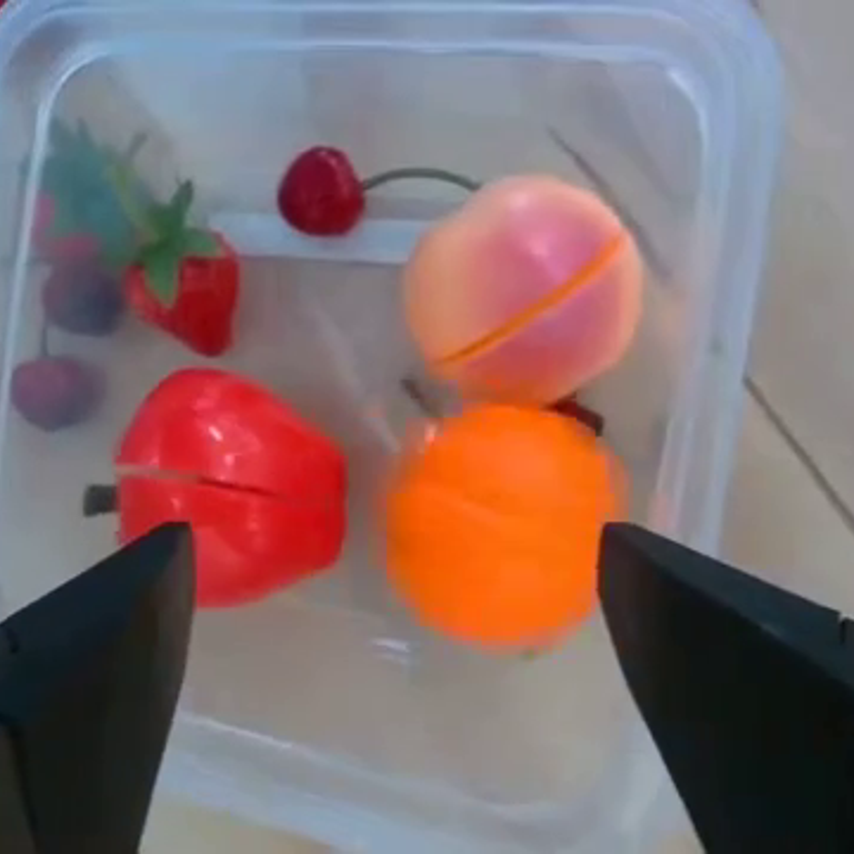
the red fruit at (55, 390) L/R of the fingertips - Left.
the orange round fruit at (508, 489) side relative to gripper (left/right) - Right.
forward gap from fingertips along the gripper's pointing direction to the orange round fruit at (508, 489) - 2.1 in.
